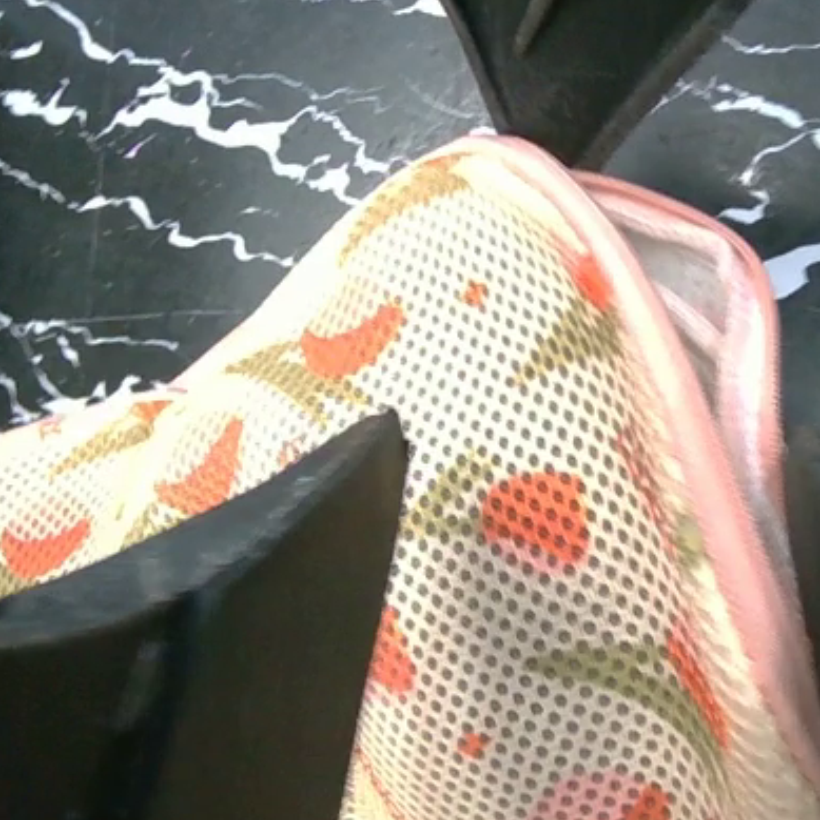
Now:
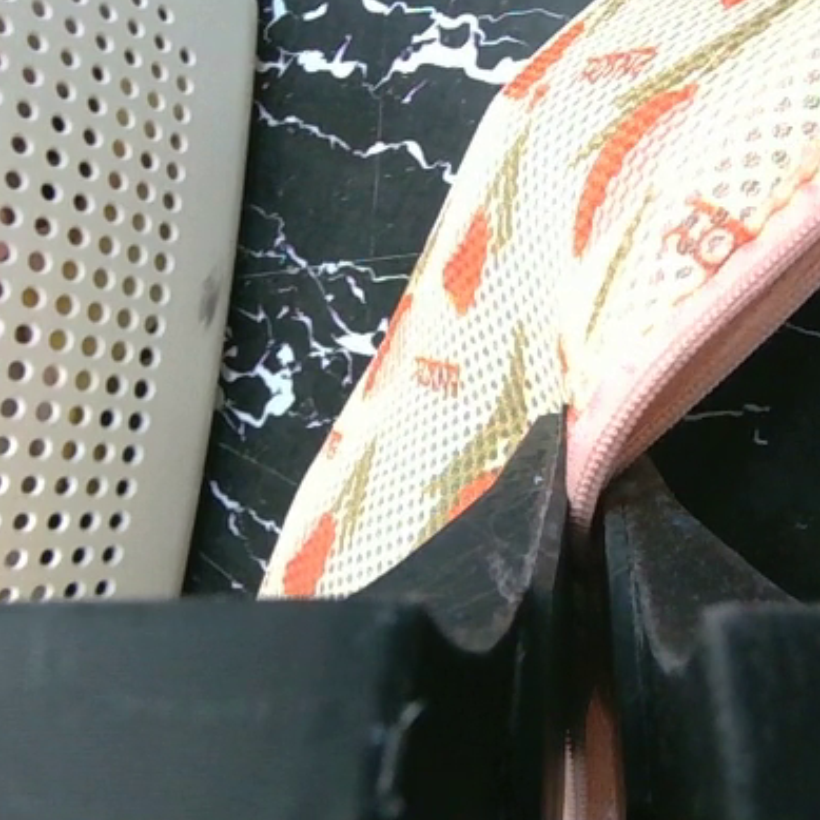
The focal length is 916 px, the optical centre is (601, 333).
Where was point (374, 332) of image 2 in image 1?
[88, 396]
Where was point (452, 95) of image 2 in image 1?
[180, 154]
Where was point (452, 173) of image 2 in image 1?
[179, 234]
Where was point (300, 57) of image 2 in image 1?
[7, 98]
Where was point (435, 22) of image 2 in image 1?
[164, 76]
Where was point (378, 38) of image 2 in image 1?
[99, 87]
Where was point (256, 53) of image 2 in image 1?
out of view
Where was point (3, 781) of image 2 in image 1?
on the gripper
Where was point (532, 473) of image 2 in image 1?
moved
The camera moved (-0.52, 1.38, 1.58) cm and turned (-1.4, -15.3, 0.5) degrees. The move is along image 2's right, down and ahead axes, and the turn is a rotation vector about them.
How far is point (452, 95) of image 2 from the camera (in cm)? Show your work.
Match in image 1: (180, 154)
Lens distortion: small
Without the rotation = (180, 154) rotated by (1.4, 15.3, -0.5) degrees = (447, 148)
Disparity in y = 148 − 95 = 53 px
Pixels from centre = 148 − 333 = -185 px
Depth = (focal length × move down − pixels from centre × move ahead) ÷ disparity = (916 × 1.38 − (-185) × 1.58) ÷ 53 = (1264.08 − (-292.3)) ÷ 53 = 1556.38 ÷ 53 = 29.4 cm
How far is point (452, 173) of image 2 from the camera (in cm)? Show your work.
Match in image 1: (179, 234)
Lens distortion: small
Without the rotation = (179, 234) rotated by (1.4, 15.3, -0.5) degrees = (447, 222)
Disparity in y = 222 − 173 = 49 px
Pixels from centre = 222 − 333 = -111 px
Depth = (focal length × move down − pixels from centre × move ahead) ÷ disparity = (916 × 1.38 − (-111) × 1.58) ÷ 49 = (1264.08 − (-175.38)) ÷ 49 = 1439.46 ÷ 49 = 29.4 cm
